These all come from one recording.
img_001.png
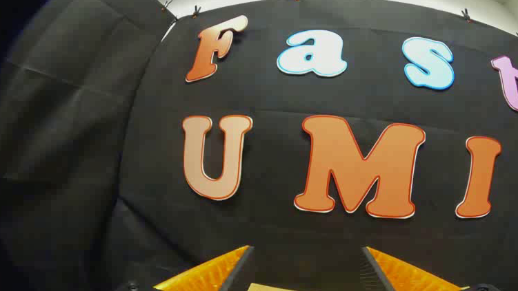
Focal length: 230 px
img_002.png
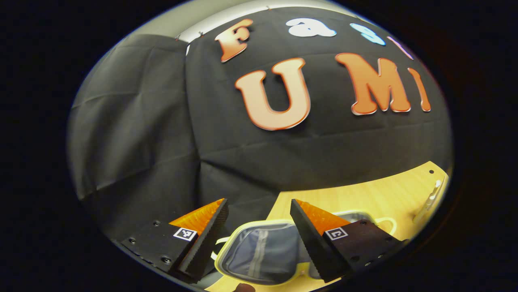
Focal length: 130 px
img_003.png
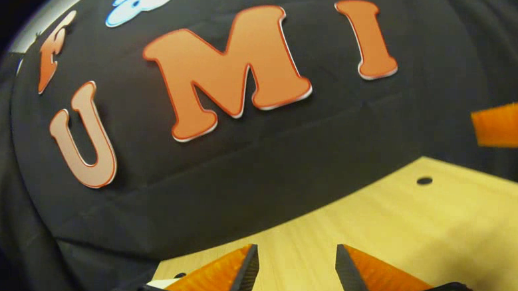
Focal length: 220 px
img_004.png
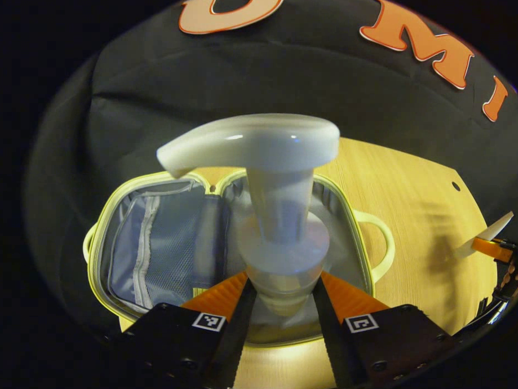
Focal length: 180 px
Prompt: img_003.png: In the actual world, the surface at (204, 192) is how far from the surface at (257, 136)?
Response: 219 mm

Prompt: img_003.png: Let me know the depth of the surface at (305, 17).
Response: 484 mm

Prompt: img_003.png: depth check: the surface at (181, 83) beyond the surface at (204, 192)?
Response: no

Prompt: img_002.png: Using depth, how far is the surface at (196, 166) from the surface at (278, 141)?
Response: 413 mm

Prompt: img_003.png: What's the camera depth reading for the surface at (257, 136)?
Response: 527 mm

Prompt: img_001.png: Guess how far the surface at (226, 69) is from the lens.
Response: 810 mm

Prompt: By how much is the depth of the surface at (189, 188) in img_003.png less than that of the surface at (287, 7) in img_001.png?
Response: 226 mm

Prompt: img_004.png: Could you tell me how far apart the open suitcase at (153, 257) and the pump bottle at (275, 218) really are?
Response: 248 mm

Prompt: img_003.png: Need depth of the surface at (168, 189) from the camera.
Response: 521 mm

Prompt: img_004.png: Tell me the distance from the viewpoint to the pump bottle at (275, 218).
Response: 75 mm

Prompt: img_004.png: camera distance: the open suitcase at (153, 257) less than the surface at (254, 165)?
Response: no

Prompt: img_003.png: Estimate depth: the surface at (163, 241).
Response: 559 mm

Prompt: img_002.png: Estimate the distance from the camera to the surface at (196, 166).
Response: 571 mm

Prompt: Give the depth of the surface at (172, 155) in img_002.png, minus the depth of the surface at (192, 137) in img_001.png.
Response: -262 mm

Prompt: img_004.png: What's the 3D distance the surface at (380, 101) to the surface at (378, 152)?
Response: 205 mm

